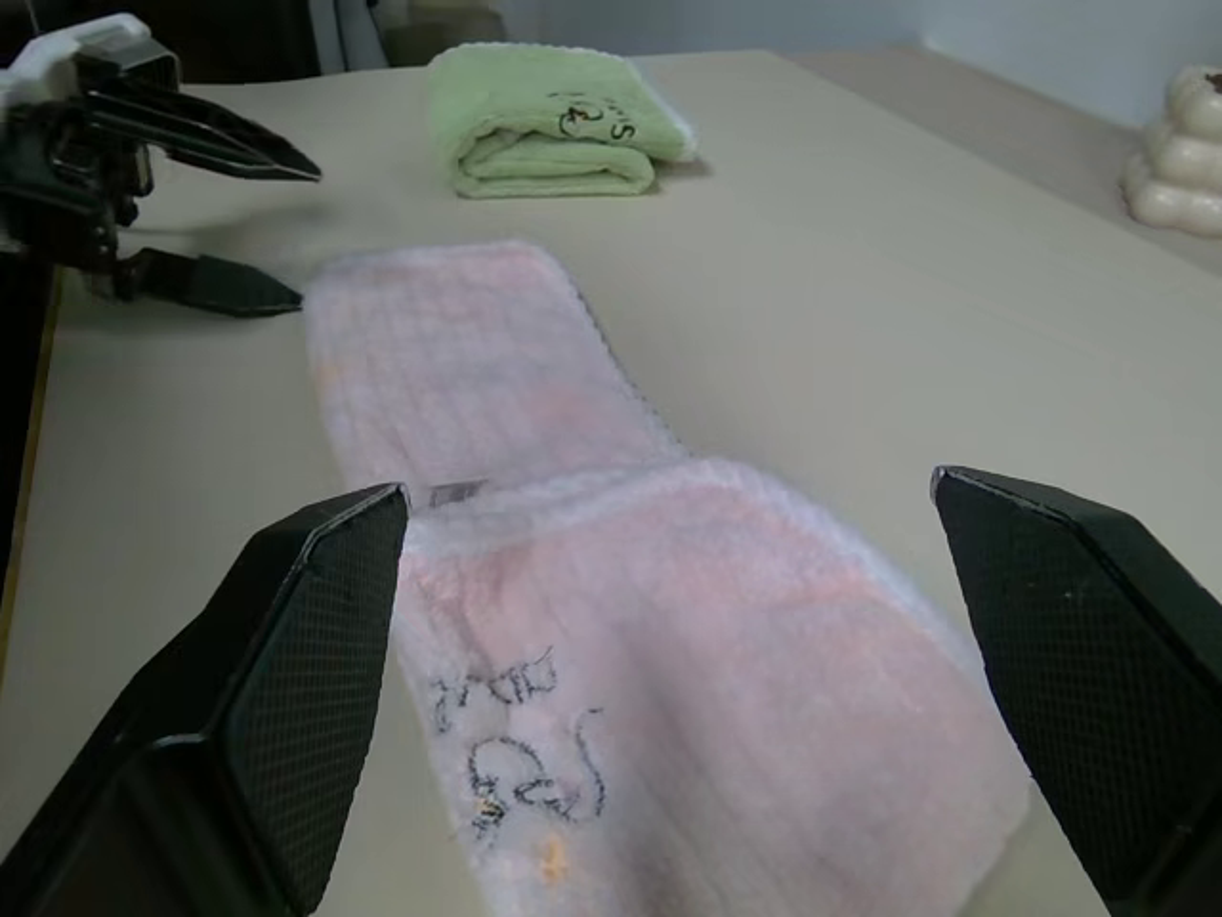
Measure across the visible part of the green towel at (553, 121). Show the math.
Physical size ≈ 15.4 cm
Edge pixels: (430, 121), (682, 121)
Size in pixels = 682 − 430 = 252 px
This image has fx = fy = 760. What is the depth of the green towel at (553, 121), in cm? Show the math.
Distance from the camera = focal length × physical size ÷ size in pixels = 760 × 15.4 ÷ 252 = 46.4 cm
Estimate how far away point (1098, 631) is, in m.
0.069
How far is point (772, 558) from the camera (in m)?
0.226
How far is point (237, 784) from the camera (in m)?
0.057
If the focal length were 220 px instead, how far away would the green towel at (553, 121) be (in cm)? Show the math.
Distance from the camera = focal length × physical size ÷ size in pixels = 220 × 15.4 ÷ 252 = 13.4 cm
